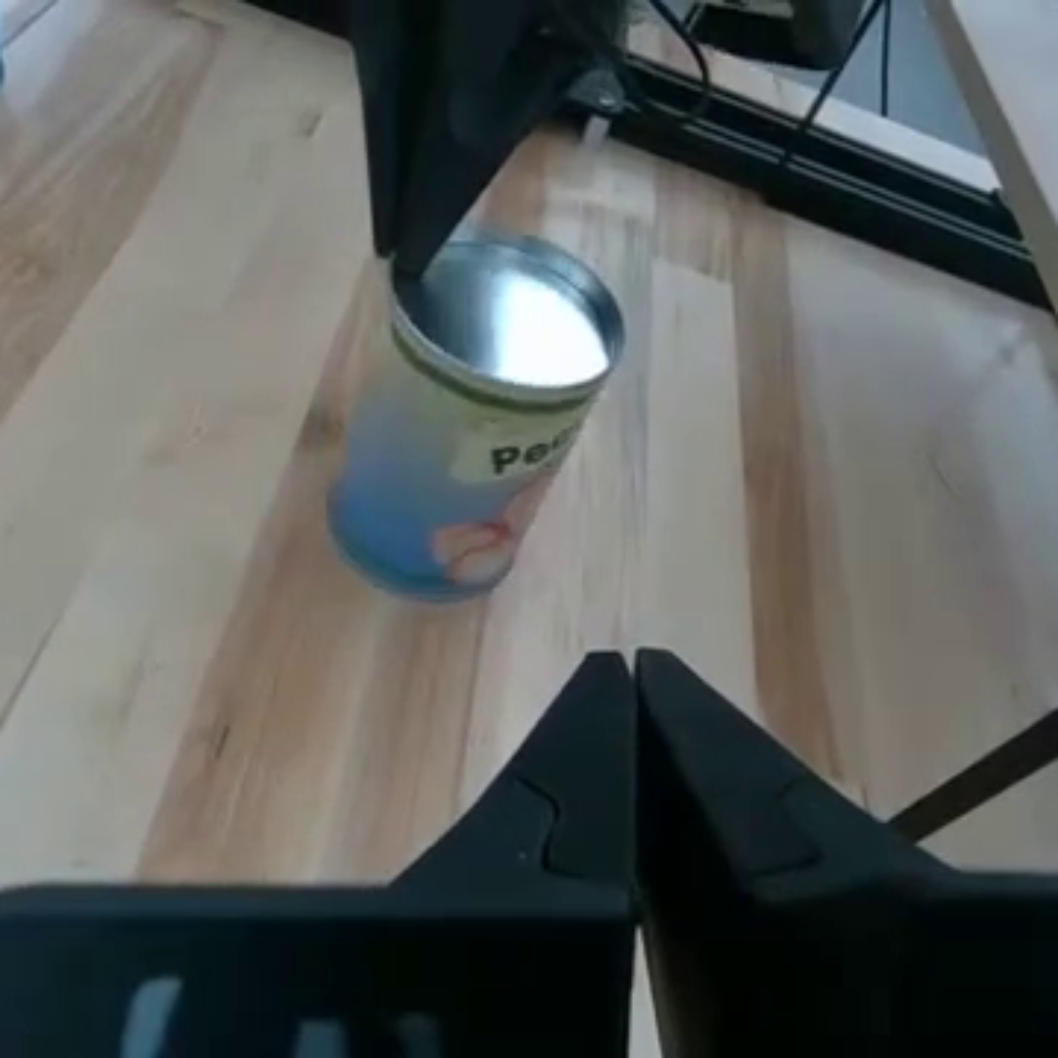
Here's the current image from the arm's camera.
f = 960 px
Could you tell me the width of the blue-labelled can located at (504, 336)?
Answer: 0.058 m.
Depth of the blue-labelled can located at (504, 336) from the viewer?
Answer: 0.252 m.
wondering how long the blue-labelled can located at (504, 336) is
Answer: 0.118 m.
